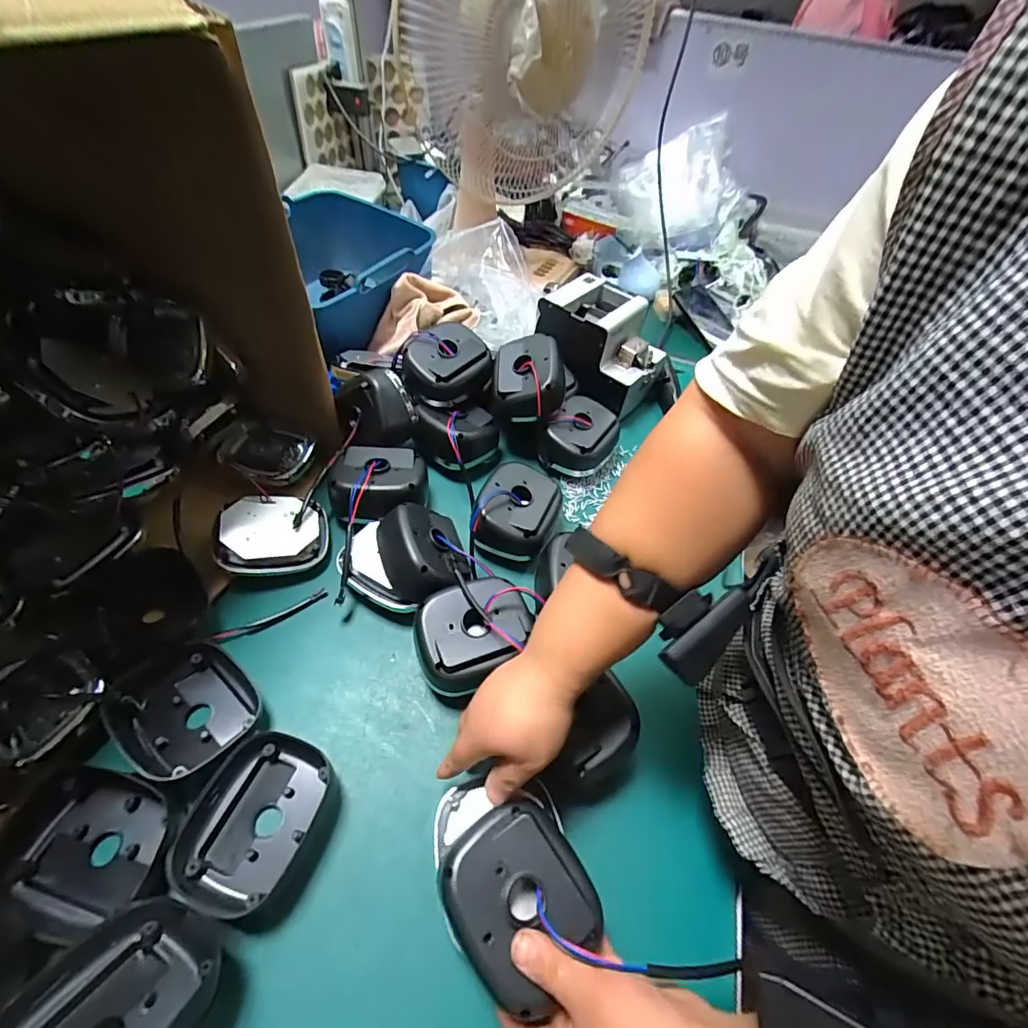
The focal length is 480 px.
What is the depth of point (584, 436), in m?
0.645
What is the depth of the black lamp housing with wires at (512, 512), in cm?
58.0
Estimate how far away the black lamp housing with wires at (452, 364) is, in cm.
65.1
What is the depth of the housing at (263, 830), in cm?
39.5
